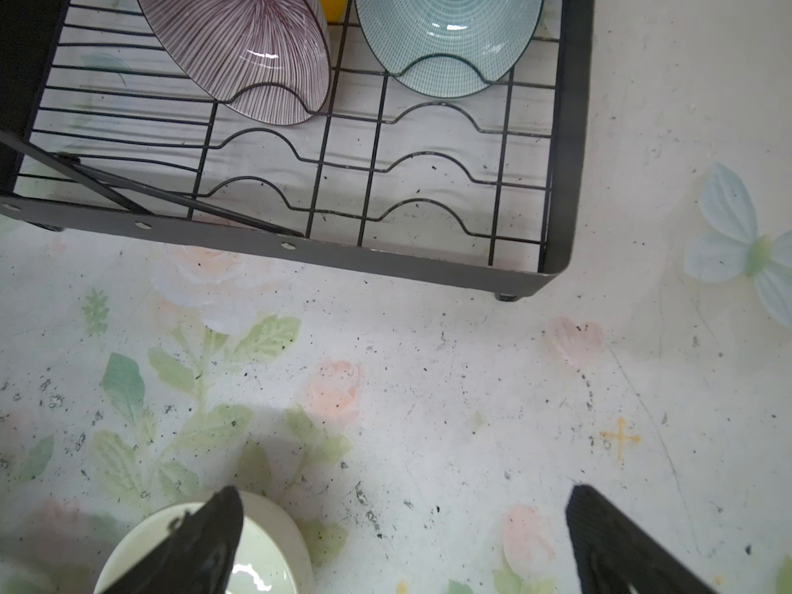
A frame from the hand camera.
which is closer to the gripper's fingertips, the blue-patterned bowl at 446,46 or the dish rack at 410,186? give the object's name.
dish rack
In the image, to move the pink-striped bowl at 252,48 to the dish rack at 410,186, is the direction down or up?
down
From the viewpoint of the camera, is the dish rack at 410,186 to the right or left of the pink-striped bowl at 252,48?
right
